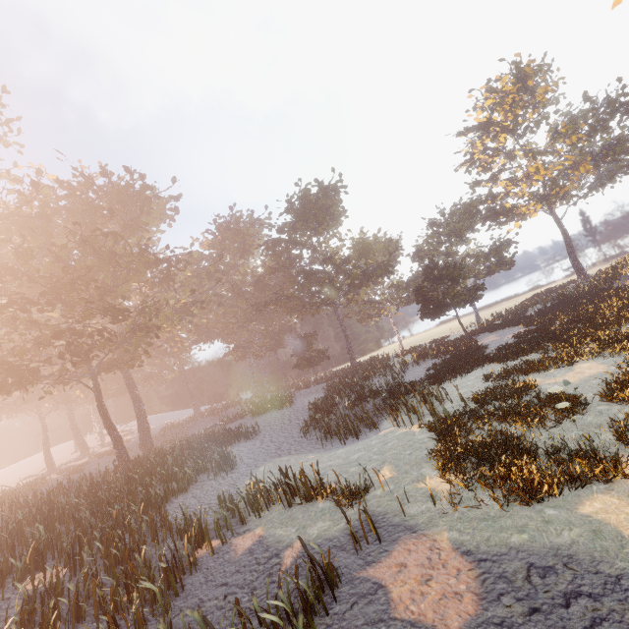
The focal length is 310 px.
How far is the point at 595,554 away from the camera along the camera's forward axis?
5.39 m

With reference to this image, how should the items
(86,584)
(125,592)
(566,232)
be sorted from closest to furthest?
(86,584) → (125,592) → (566,232)

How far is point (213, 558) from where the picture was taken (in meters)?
10.0

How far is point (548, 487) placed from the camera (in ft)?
23.7

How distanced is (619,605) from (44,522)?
20.6 m

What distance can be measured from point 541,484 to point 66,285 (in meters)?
29.6

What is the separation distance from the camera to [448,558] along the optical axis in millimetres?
6500

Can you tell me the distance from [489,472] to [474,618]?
4336mm

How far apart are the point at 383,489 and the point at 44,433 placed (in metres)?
57.1

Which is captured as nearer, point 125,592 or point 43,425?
point 125,592

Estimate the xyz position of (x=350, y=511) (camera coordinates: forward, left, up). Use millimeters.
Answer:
(9664, -1102, -6055)

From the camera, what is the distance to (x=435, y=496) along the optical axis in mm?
8734

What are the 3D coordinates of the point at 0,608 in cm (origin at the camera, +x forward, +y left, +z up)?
(970, 969, -908)

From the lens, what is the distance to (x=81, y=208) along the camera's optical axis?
104ft

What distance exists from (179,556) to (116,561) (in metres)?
3.32

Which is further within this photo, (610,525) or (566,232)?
(566,232)

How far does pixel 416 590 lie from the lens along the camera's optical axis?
607 centimetres

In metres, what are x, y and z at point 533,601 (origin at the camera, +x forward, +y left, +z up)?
(5.03, -3.50, -4.60)

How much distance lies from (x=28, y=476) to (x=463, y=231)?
249ft

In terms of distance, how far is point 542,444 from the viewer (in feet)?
30.6

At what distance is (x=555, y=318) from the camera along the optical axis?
25.6 metres

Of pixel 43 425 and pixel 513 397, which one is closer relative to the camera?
pixel 513 397

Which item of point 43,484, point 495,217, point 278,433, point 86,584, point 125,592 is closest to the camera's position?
point 86,584
